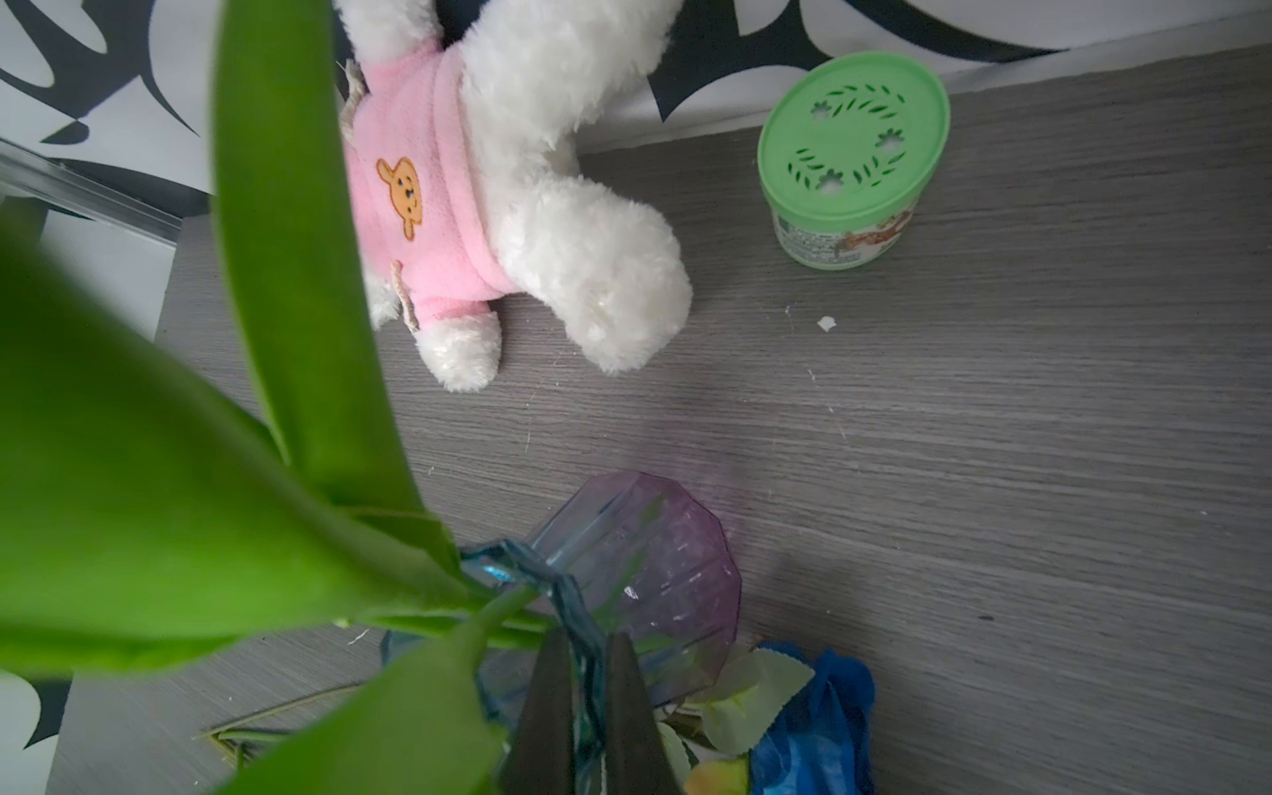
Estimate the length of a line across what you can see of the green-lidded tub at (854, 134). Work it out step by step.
Real size ≈ 6.8 cm
Edges: (769, 117), (920, 192)
Size in the image = sqrt((920 - 769)^2 + (192 - 117)^2) = 169 px
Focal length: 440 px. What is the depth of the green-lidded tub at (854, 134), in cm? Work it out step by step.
Distance from the camera = focal length * real size / size in the image = 440 * 6.8 / 169 = 17.7 cm
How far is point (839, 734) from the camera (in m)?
0.152
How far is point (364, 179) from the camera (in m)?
0.252
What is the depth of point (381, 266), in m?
0.277
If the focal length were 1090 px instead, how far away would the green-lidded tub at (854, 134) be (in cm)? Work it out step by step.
Distance from the camera = focal length * real size / size in the image = 1090 * 6.8 / 169 = 43.9 cm
